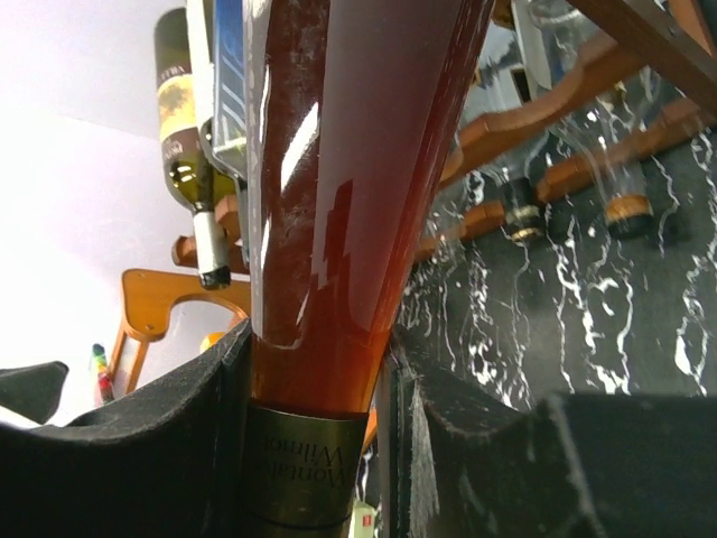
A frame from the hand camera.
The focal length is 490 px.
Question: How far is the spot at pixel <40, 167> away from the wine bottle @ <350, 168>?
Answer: approx 35.4 inches

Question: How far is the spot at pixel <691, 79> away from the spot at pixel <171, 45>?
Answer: approx 17.4 inches

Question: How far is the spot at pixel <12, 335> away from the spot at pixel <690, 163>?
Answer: approx 36.1 inches

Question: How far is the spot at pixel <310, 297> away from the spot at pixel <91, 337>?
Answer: approx 33.6 inches

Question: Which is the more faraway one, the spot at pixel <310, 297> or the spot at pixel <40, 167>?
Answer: The spot at pixel <40, 167>, by depth.

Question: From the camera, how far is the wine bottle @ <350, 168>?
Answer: It's roughly 4.3 inches from the lens.

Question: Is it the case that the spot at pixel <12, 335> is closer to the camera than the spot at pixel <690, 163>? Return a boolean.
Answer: false

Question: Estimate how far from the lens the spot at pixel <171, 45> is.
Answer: Close to 18.9 inches.

